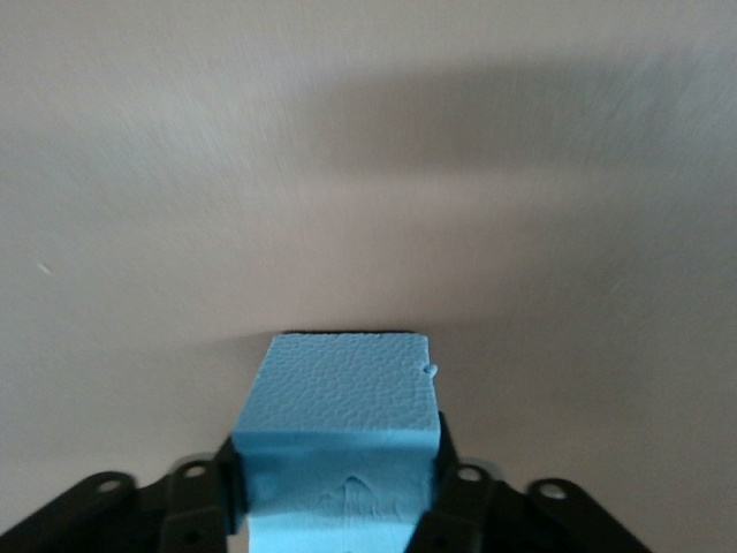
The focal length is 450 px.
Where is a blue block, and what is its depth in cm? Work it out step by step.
Position in the image: (336, 432)
Opposite edges: (234, 442), (438, 442)
Span in pixels = 438 - 234 = 204 px
True span ≈ 5.8 cm
Depth = focal length * true span / span in pixels = 450 * 5.8 / 204 = 12.8 cm
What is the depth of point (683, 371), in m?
0.17
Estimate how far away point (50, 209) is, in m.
0.16
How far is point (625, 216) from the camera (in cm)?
15.2
